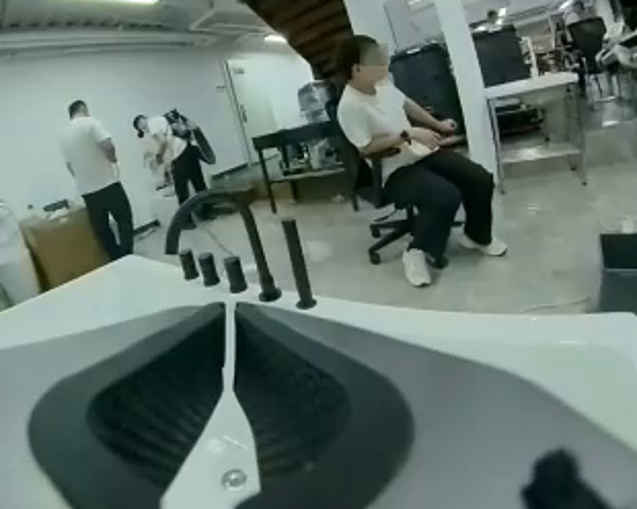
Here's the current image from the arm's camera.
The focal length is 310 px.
Operator: Depth check: which is nearer the camera, point <227, 294> or point <19, 173>?
A. point <227, 294>
B. point <19, 173>
Robot: A
Operator: Where along the depth axis is point <399, 5>, counting from the camera?
A. 241 cm
B. 348 cm
Robot: B
Operator: Is the camera closer to point <77, 5> than to point <66, 290>?
A. Yes
B. No
Robot: B
Operator: Report the depth value at point <492, 167>.
A. 261 cm
B. 127 cm
Robot: A
Operator: How far away from the viewer does point <346, 239> sit?
A. 248 cm
B. 139 cm
Robot: A
